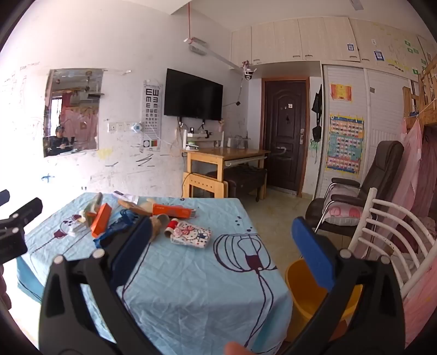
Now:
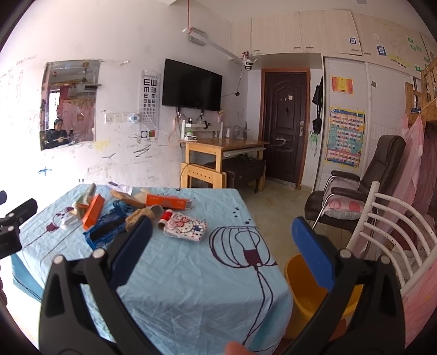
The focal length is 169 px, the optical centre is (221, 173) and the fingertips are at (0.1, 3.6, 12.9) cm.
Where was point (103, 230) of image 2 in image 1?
[112, 238]
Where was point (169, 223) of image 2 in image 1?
[176, 231]
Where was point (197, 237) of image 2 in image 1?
[202, 244]
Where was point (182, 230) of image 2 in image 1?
[187, 238]
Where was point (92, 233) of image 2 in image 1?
[102, 240]
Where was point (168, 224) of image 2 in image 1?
[174, 232]
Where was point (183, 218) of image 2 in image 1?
[188, 226]
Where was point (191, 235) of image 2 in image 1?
[196, 242]
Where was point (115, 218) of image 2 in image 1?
[123, 226]
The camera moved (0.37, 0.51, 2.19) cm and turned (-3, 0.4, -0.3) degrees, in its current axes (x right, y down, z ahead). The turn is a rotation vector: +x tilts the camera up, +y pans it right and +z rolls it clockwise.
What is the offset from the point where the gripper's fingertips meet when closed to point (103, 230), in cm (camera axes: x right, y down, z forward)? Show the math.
Same point in image 1: (112, 238)
Lens distortion: too large to triangulate
Estimated depth ≈ 22.9 cm
Right of the camera ≈ -20.6 cm
Down from the camera ≈ 10.1 cm
From the fingertips = (right, down, depth) − fingertips = (-20.6, 10.1, 22.9) − (0.1, 3.6, 12.9) = (-20.7, 6.5, 10.0) cm
Between the fingers? no
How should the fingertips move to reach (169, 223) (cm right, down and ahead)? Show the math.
Same point in image 1: (176, 231)
Lens distortion: small
Corrected for the turn = (176, 231) rotated by (3, -0.4, 0.3) degrees = (175, 221)
Shift in x = 175 − 169 = 6 px, too small to triangulate
Estimated depth ≈ 29.8 cm
Right of the camera ≈ -9.8 cm
Down from the camera ≈ 9.6 cm
From the fingertips = (right, down, depth) − fingertips = (-9.8, 9.6, 29.8) − (0.1, 3.6, 12.9) = (-9.9, 6.0, 16.9) cm
Between the fingers? no
